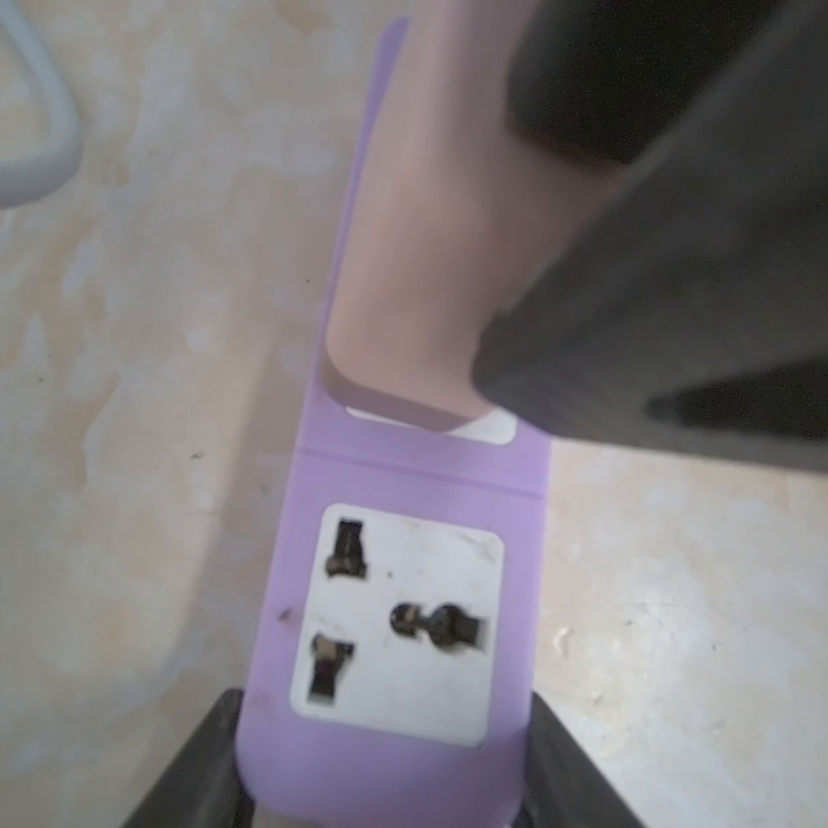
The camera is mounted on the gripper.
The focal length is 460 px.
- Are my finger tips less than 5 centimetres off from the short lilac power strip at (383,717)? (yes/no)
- Yes.
